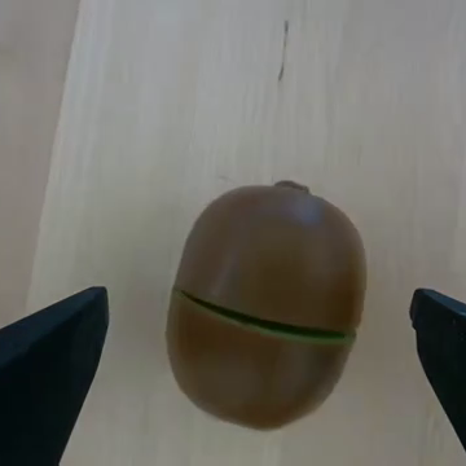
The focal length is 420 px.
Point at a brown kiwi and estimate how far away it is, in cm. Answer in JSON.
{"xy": [266, 311], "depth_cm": 9.4}
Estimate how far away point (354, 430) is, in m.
0.134
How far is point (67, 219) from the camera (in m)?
0.141
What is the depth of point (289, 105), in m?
0.141
